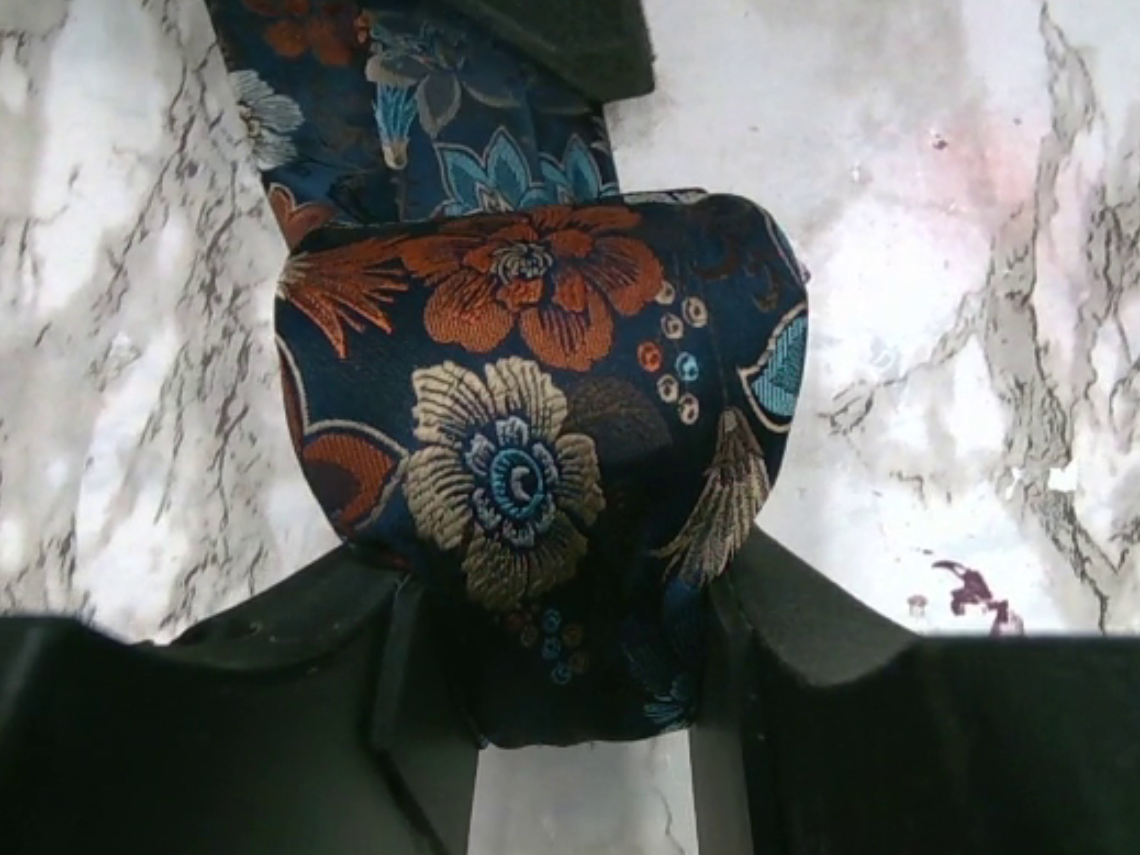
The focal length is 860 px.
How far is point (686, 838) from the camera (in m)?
0.168
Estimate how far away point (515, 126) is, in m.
0.177
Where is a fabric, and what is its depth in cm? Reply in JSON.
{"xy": [543, 368], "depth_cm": 9.2}
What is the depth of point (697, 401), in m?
0.093
